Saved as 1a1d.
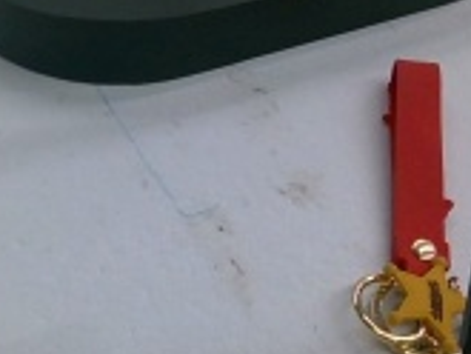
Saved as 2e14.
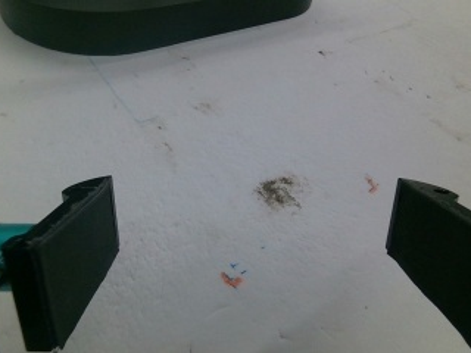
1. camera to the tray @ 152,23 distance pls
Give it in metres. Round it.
about 0.22 meters
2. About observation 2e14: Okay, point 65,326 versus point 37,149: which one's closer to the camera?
point 65,326
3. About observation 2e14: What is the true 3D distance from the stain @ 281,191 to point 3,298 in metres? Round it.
about 0.13 meters
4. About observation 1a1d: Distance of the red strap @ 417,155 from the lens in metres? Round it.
about 0.23 meters
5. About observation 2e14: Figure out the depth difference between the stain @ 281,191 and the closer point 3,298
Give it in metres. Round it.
about 0.07 meters
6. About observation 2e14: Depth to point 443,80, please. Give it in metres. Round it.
about 0.27 meters
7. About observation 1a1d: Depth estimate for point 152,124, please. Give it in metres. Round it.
about 0.24 meters
